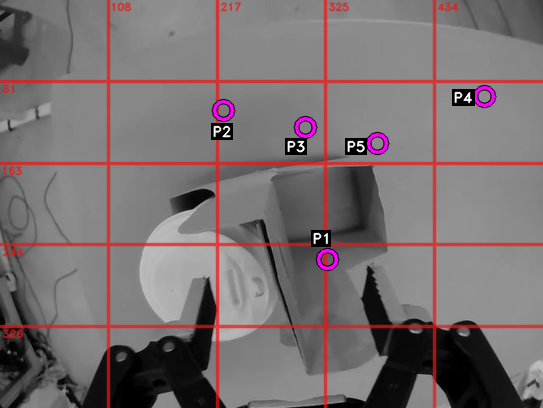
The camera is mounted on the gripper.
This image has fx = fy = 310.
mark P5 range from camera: 33.7 centimeters.
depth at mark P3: 33.5 centimeters.
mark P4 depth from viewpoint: 32.2 centimeters.
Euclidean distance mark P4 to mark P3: 25.5 centimeters.
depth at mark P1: 31.1 centimeters.
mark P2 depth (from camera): 33.2 centimeters.
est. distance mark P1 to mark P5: 14.6 centimeters.
